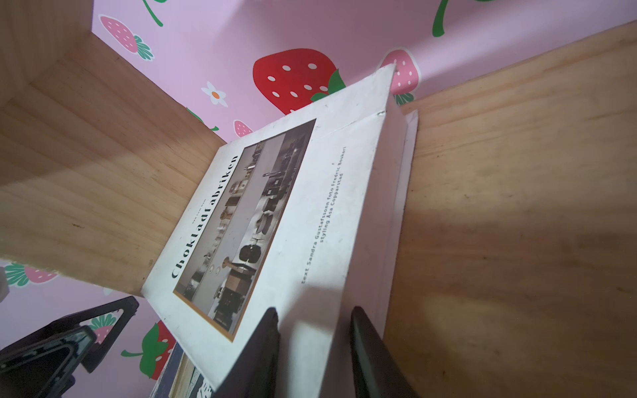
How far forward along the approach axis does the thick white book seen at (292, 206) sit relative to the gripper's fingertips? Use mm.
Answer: I'd say 58mm.
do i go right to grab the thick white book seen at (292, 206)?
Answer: No.
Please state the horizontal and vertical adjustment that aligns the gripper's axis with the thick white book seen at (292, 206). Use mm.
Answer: It's 12mm left and 20mm up.
